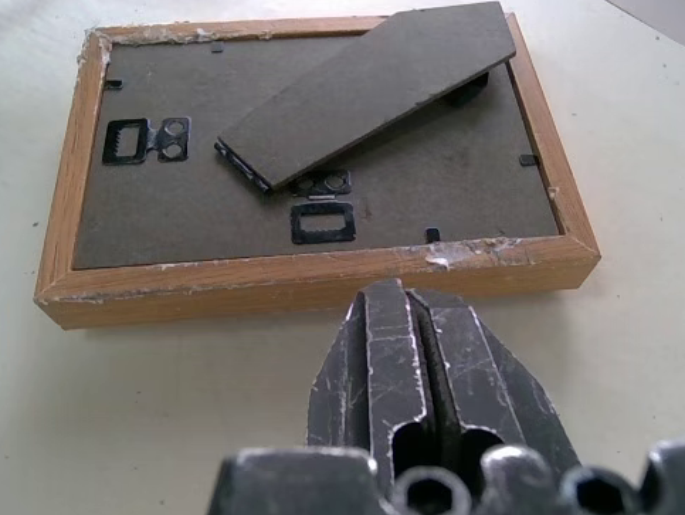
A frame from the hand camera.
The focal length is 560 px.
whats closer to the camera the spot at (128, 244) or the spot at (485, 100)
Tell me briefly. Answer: The spot at (128, 244) is in front.
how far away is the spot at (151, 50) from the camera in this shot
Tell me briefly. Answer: Depth: 21.7 cm.
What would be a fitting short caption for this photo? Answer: Robot gripper approaching a picture frame
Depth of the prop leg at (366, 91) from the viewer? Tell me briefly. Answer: 18.6 cm or so.
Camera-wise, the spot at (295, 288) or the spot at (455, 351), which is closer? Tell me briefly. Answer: The spot at (455, 351) sits closer.
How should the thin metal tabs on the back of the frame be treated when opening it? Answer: Bend them gently and as little as possible, since they can snap off.
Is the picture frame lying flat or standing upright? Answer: Lying flat
